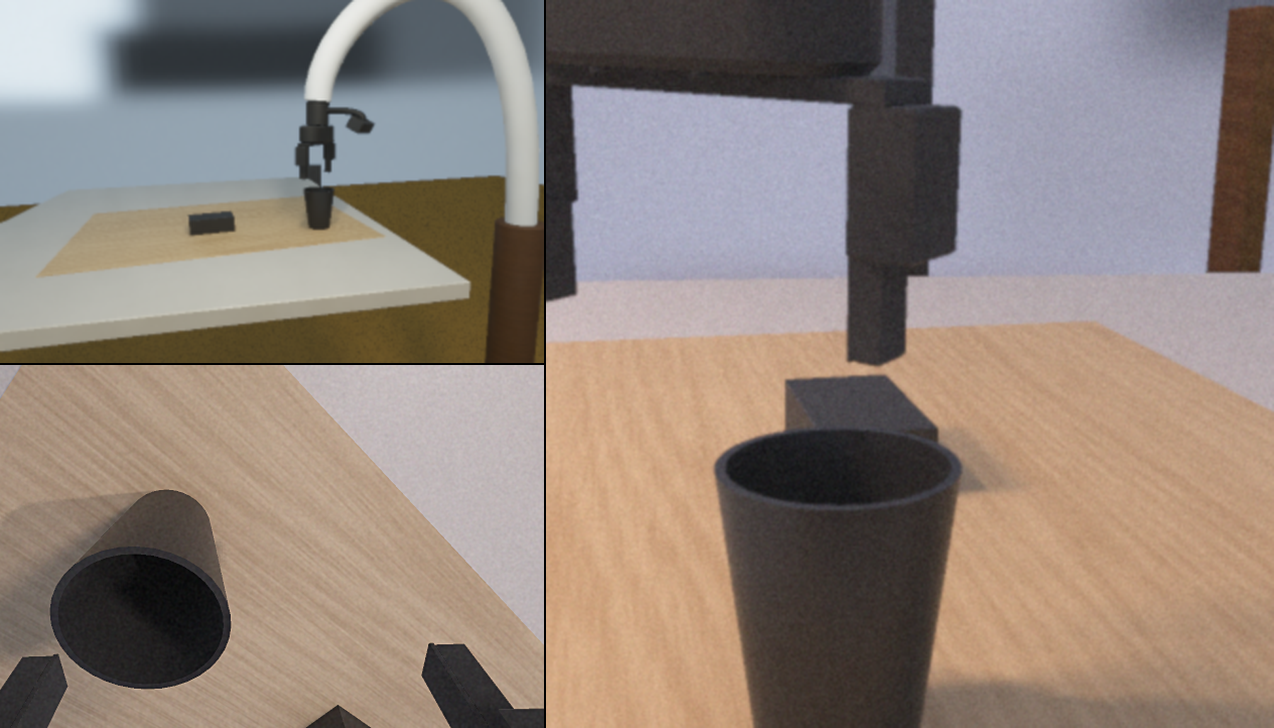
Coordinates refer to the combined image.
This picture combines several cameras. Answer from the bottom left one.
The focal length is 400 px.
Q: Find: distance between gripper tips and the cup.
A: About 10.8 cm straight-line.
